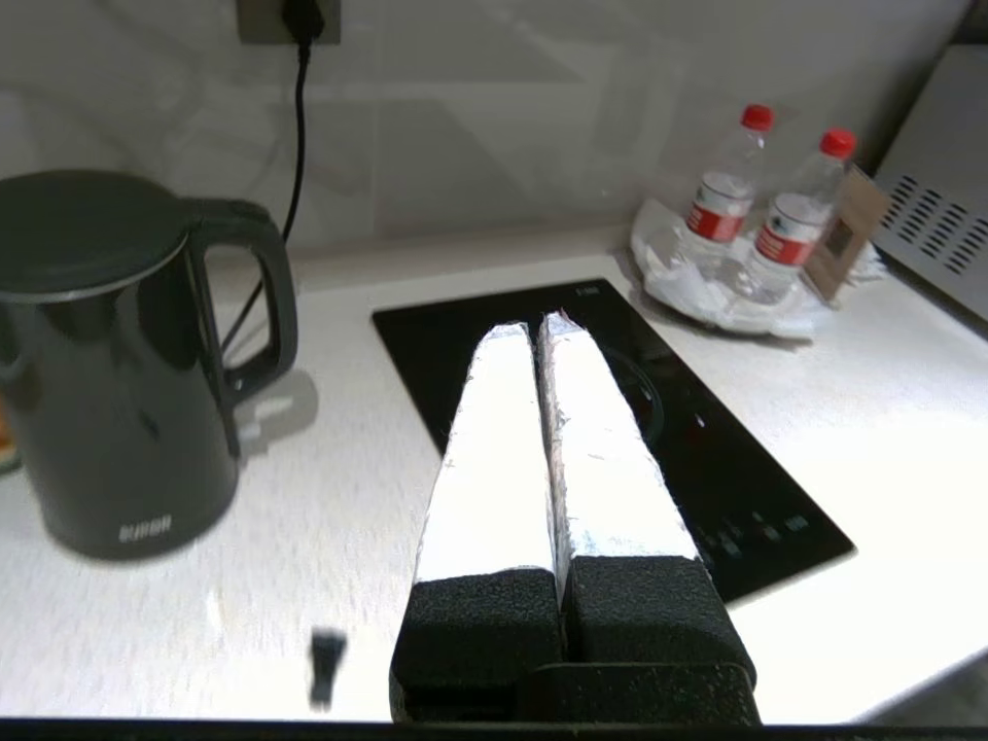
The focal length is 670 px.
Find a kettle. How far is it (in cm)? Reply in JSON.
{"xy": [63, 250], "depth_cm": 35.4}
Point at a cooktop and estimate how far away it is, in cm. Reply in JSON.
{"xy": [763, 531], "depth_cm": 58.2}
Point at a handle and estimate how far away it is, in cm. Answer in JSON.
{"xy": [232, 222], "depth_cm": 41.5}
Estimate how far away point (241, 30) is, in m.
0.565
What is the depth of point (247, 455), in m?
0.571
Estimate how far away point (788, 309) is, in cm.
81.8
